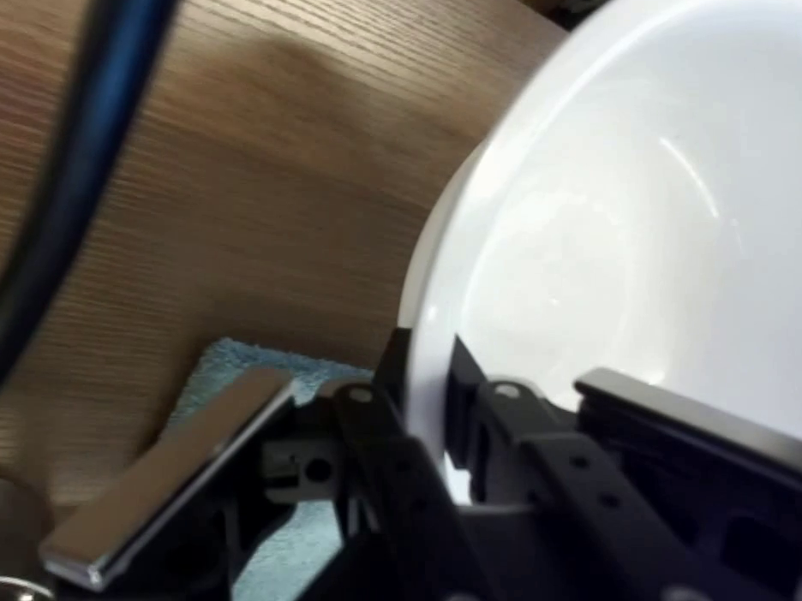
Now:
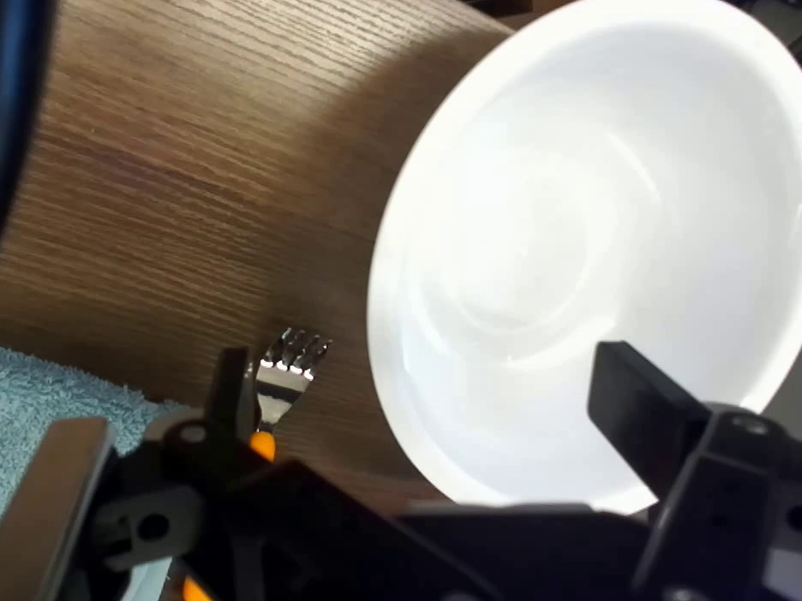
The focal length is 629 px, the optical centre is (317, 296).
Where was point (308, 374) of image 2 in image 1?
hidden
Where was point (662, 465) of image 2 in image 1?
on the gripper
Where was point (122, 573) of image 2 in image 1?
on the gripper
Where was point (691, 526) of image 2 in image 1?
on the gripper
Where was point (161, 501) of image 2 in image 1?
on the gripper
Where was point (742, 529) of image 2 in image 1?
on the gripper
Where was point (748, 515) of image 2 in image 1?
on the gripper
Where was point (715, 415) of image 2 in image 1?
on the gripper
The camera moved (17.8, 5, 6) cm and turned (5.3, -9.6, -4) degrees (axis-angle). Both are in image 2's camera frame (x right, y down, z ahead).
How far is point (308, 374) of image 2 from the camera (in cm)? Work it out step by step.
In image 1: hidden, so can't triangulate
Estimated depth ≈ 27.8 cm
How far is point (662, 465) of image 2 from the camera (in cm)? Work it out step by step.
In image 1: it moves with the camera, so can't triangulate
Estimated depth ≈ 13.2 cm
